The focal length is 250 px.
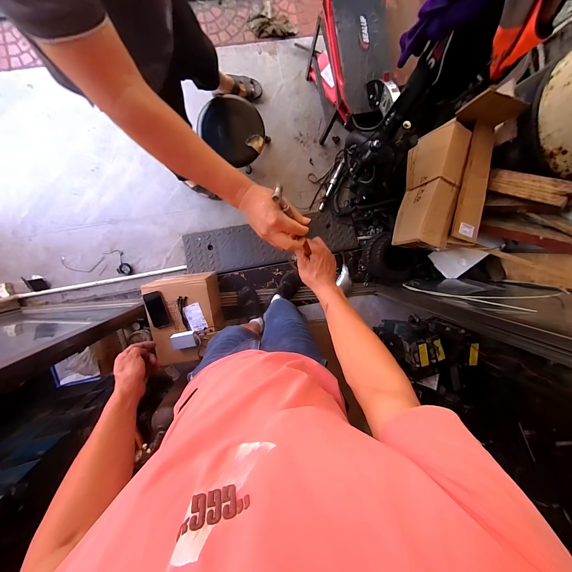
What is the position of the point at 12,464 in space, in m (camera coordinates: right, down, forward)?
(-0.888, 0.581, 0.802)

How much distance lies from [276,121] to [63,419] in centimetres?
172.0

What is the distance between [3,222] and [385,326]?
2.161m

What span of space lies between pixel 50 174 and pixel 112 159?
32.2cm

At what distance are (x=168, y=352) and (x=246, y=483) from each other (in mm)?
1086

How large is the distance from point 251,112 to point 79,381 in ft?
4.722

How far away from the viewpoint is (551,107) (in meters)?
0.928

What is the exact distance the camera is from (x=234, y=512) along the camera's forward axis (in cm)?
19.1

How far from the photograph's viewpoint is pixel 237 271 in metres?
1.393

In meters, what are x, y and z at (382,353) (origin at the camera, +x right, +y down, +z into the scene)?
(0.170, 0.119, 0.436)

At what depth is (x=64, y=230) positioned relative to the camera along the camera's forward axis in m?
1.347

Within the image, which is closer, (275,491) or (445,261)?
(275,491)

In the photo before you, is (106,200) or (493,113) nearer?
(493,113)

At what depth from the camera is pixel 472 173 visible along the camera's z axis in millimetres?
1060

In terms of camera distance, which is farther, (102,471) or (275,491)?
(102,471)

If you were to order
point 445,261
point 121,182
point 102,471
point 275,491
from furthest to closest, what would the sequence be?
1. point 121,182
2. point 445,261
3. point 102,471
4. point 275,491

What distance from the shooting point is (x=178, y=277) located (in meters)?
1.154

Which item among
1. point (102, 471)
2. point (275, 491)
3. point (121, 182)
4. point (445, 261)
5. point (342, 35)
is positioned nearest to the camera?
point (275, 491)

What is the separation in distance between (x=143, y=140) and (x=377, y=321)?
1465mm

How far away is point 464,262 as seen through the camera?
4.095ft

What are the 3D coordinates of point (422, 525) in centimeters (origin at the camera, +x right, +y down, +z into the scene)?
(10.0, 17.6, 18.2)

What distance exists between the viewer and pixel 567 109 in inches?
34.48

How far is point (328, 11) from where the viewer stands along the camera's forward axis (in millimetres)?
941
